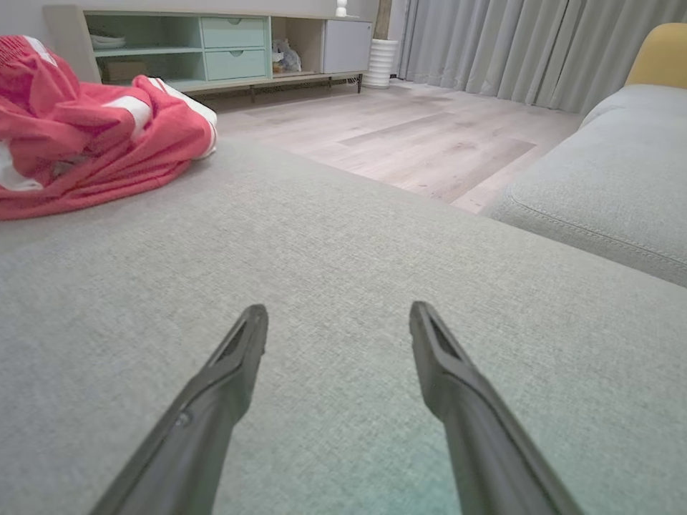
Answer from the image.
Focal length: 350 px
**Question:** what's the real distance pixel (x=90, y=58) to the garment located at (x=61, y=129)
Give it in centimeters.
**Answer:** 171.4

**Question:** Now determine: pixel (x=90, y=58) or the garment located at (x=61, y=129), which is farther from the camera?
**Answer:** pixel (x=90, y=58)

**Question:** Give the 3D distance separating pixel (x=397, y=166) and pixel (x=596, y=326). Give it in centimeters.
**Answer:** 143.7

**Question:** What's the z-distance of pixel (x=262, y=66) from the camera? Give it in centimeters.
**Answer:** 215.5

